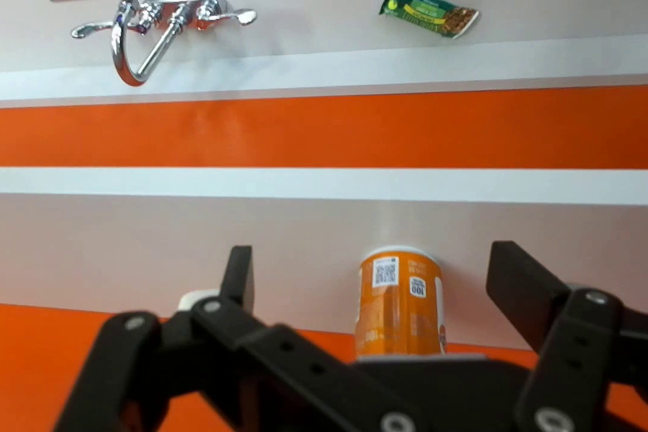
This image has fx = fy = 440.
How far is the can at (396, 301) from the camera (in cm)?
28.1
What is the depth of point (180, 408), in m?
0.401
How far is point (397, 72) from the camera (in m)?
0.681
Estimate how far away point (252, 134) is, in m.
0.664
